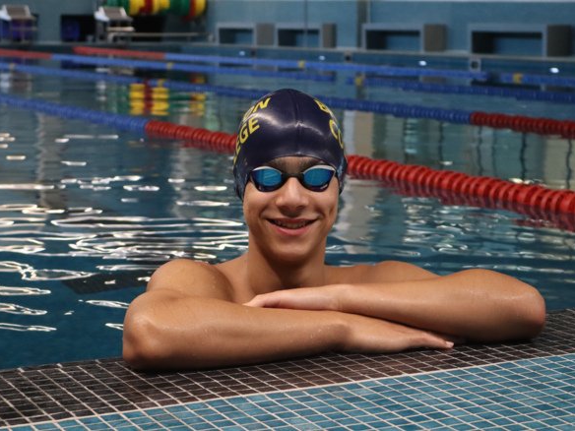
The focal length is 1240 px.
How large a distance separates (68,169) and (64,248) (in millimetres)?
2908

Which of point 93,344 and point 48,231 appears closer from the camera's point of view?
point 93,344

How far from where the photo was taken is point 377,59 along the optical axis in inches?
946

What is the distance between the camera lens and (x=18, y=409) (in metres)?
2.50

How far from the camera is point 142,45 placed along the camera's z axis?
98.9 feet

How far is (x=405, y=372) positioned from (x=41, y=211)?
4416 millimetres

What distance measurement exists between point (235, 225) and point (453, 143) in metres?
4.60

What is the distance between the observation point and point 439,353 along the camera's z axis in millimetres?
2980

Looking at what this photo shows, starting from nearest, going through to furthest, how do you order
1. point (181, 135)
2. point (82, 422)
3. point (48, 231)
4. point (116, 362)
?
point (82, 422) < point (116, 362) < point (48, 231) < point (181, 135)

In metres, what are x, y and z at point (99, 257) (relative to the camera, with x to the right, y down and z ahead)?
(-0.85, 0.19, 5.63)

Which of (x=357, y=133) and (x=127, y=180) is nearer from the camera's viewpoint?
(x=127, y=180)

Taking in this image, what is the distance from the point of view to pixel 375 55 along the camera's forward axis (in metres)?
24.2

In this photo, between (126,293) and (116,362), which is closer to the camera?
(116,362)

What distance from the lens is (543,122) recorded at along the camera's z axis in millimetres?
11780

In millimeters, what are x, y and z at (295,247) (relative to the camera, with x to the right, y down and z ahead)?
(20, 77, 2973)

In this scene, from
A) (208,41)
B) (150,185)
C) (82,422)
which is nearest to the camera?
(82,422)

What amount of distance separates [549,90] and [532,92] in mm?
1205

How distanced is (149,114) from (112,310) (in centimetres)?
875

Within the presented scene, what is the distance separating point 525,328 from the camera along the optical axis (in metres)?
3.02

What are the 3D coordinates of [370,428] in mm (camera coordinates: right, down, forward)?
(159, 407, 2371)

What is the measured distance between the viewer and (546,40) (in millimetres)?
20615

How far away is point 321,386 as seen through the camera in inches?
105

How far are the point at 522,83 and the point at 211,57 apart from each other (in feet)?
29.1
